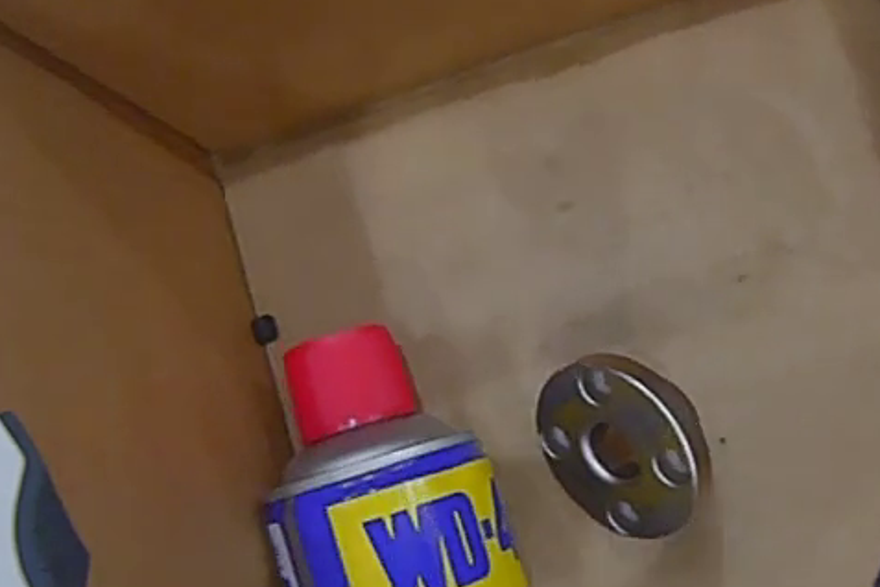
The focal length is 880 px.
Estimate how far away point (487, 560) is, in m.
0.228
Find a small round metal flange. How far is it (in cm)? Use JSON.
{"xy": [618, 447], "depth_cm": 24.9}
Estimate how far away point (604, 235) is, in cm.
27.6
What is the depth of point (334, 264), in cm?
28.8
